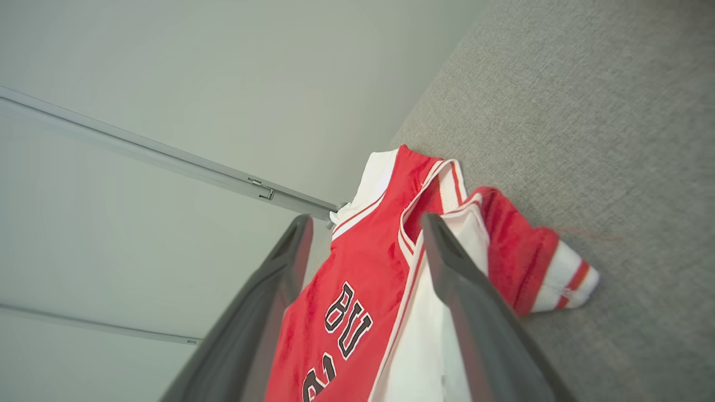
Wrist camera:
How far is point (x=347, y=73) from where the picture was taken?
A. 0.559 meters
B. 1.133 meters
A
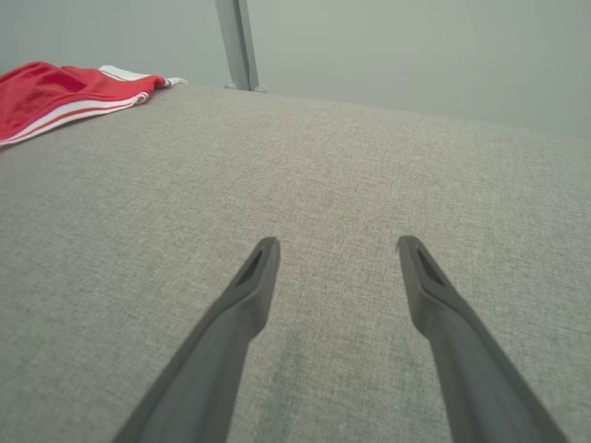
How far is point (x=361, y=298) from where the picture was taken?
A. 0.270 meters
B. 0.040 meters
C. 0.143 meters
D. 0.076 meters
C
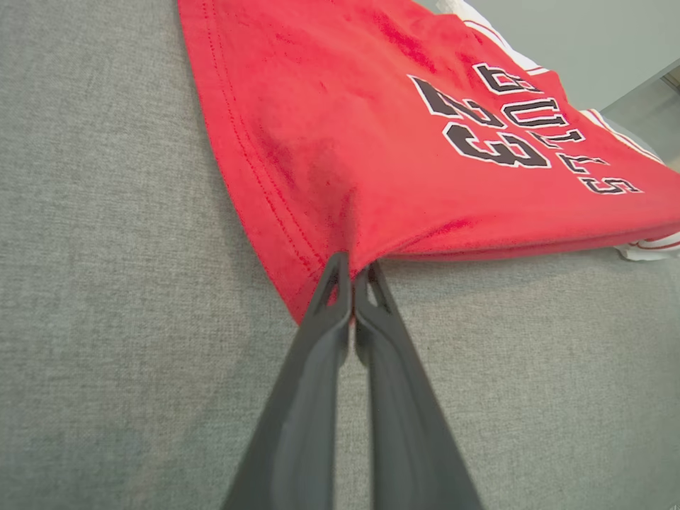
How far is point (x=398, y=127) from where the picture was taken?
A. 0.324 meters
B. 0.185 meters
B
